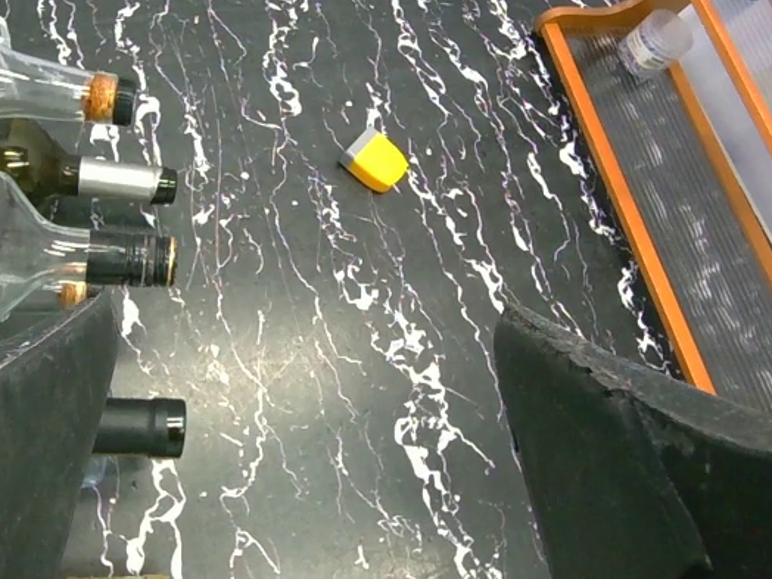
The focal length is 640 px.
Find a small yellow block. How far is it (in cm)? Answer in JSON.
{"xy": [377, 159], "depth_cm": 57.6}
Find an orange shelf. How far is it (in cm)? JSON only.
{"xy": [604, 167], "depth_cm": 66.3}
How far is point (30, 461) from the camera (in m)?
0.105
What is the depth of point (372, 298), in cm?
54.5
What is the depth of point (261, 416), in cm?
47.8
